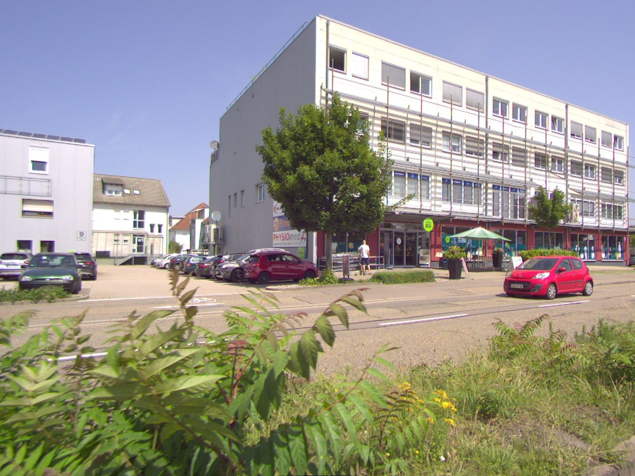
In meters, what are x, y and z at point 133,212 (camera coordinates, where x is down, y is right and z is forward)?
(-3.59, -26.49, 56.55)

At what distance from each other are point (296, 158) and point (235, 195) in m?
21.2

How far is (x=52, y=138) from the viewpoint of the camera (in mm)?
27708

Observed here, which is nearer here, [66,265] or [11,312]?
[11,312]

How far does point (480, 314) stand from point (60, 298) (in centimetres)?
1128

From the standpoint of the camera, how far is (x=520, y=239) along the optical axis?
107 feet

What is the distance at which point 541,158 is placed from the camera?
112ft

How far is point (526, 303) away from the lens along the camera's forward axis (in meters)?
11.2

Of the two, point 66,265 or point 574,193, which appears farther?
point 574,193

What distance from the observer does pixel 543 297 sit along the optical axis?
12834mm

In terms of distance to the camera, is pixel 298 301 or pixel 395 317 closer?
pixel 395 317

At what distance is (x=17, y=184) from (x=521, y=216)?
3616 cm

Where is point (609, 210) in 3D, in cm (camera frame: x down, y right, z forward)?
(-269, 2937, 3897)

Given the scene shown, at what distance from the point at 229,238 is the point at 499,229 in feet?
75.8

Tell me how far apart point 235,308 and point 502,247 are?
86.2 ft

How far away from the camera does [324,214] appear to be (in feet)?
52.2

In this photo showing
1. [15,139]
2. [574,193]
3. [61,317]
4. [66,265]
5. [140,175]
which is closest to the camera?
[61,317]

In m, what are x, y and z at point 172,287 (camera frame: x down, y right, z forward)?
(1.81, -5.53, 14.89)

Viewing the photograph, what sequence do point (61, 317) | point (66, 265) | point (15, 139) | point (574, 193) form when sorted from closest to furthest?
point (61, 317) < point (66, 265) < point (15, 139) < point (574, 193)

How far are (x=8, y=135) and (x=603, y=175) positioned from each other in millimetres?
50715

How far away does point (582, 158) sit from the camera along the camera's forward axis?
120 feet

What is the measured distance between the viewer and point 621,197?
37381 millimetres

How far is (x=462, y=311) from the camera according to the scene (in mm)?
9689
